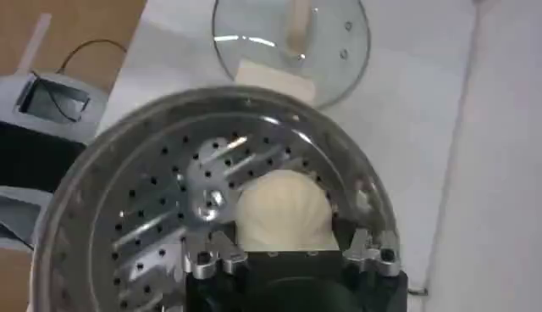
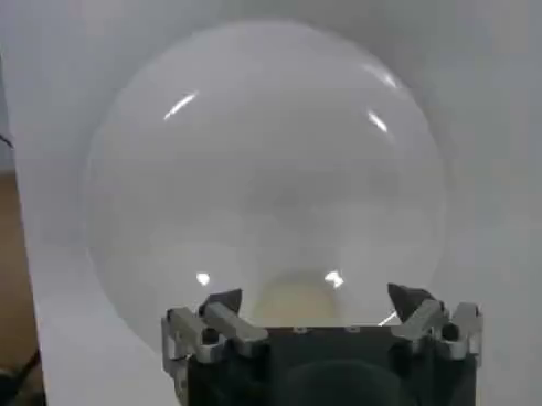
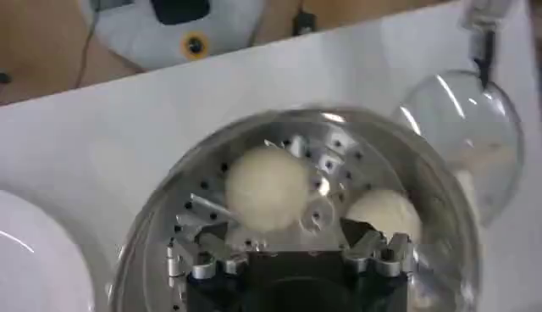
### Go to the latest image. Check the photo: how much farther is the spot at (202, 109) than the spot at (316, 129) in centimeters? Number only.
12.3

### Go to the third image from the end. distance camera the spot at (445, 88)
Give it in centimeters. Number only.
51.9

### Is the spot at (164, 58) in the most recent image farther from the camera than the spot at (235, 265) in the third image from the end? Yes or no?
yes

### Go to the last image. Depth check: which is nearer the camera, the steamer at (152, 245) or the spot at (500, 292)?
steamer at (152, 245)

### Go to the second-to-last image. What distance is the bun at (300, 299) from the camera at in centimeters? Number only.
33.9

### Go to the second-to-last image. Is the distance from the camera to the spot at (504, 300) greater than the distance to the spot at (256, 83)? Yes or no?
yes

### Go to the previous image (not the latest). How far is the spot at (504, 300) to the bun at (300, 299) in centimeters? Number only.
22.3

